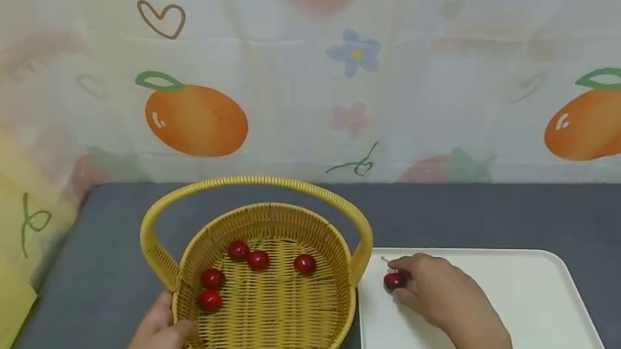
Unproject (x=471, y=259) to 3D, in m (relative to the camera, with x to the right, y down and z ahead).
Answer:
(0.232, 0.137, 0.605)

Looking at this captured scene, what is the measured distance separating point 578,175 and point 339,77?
47.7 centimetres

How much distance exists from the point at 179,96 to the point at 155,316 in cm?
33.9

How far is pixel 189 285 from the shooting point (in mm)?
548

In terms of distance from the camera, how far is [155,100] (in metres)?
0.625

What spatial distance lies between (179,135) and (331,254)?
323 millimetres

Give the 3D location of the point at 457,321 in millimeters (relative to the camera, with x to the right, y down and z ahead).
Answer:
(153, 171, 433)

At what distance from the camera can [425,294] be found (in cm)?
48.0

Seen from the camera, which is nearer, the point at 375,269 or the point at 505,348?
the point at 505,348

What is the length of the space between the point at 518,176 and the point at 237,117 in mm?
491

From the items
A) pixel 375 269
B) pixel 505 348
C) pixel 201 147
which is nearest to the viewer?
pixel 505 348

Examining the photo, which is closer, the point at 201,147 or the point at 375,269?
the point at 375,269

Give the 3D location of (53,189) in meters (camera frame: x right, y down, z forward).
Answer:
(-0.411, 0.027, 0.662)

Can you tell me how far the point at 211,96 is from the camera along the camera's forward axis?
2.018ft

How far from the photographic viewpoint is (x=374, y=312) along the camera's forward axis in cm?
56.7

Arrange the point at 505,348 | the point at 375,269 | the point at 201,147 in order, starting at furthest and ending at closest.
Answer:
the point at 201,147, the point at 375,269, the point at 505,348

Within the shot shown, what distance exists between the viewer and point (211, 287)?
0.578 m

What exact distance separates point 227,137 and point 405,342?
427 mm

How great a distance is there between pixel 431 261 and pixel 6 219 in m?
0.587

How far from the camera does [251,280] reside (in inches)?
23.84

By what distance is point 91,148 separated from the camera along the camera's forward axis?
717mm

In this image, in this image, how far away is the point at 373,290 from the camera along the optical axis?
59.3 cm
